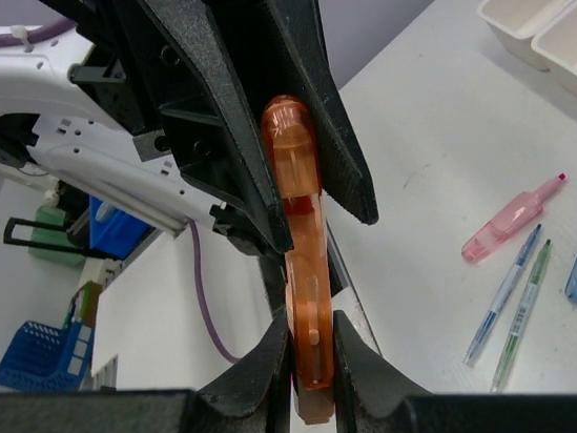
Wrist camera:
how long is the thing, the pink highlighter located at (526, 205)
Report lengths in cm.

~11.7 centimeters.

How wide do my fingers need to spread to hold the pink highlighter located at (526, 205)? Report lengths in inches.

~1.0 inches.

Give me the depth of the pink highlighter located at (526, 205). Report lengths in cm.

~38.3 centimeters.

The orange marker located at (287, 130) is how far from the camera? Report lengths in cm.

~9.2 centimeters.

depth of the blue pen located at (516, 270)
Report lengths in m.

~0.369 meters.

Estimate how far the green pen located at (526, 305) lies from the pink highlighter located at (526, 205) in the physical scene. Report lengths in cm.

~9.6 centimeters.

